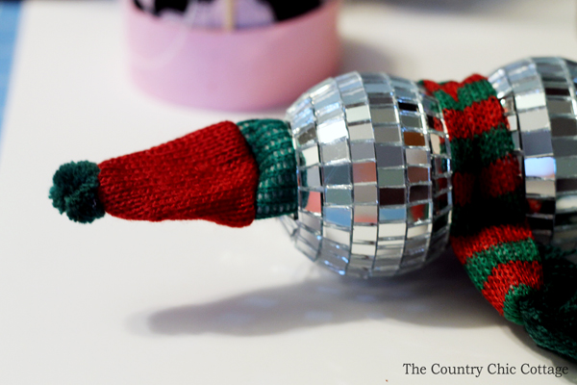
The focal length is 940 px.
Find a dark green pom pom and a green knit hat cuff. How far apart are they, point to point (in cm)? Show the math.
Dark green pom pom: pixel (77, 192), depth ≈ 35.3 cm
Green knit hat cuff: pixel (272, 166), depth ≈ 37.1 cm
Difference in the image plane ≈ 7.4 cm
Depth difference = 37.1 − 35.3 = 1.8 cm
Distance = √(difference in the image plane² + depth difference²) = √(7.4² + 1.8²) = 7.6 cm
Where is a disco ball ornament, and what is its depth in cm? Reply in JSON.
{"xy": [370, 174], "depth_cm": 36.2}
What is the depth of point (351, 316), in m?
0.394
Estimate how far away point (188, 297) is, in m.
0.402
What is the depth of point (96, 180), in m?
0.357
